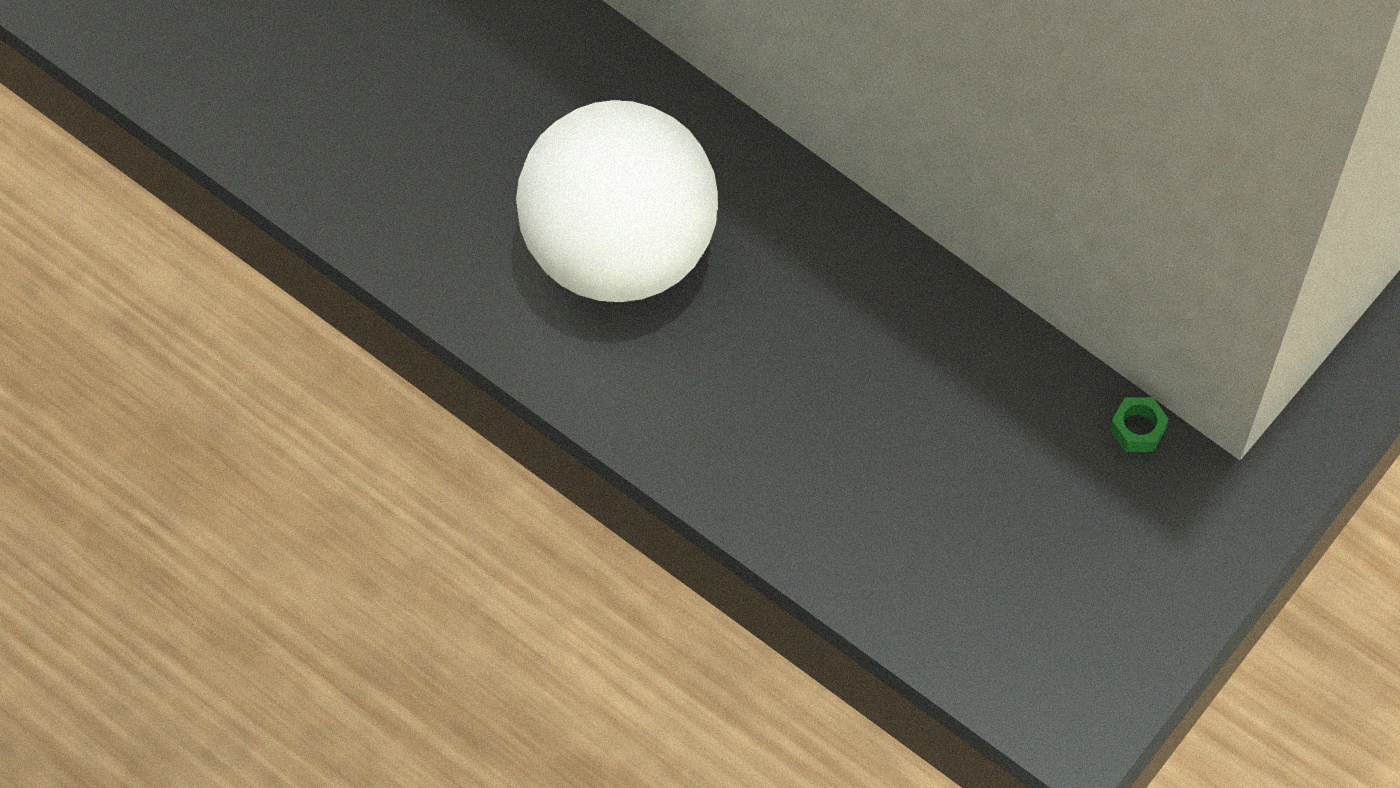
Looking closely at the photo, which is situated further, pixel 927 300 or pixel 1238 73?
pixel 927 300

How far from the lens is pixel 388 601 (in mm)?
1395

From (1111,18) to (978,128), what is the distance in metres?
0.067

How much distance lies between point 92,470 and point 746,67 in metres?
0.826

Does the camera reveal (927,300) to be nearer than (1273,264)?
No

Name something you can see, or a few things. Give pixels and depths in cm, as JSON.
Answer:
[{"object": "ball", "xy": [617, 201], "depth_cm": 61.4}]

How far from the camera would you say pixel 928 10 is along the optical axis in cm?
58.0

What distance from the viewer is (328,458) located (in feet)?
4.672

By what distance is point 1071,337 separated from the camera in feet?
2.106

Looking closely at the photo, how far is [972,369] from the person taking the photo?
640 millimetres

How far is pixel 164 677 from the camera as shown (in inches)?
54.41

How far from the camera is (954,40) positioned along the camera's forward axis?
58.2 cm

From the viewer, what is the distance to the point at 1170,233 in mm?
580

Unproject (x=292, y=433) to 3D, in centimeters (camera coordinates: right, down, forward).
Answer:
(-18.2, 1.8, 142.9)

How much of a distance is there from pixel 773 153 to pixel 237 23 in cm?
11.7

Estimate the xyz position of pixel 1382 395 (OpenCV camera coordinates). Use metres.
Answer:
(0.135, 0.000, 0.636)

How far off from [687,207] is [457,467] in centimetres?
81.1

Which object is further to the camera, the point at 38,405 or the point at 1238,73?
the point at 38,405
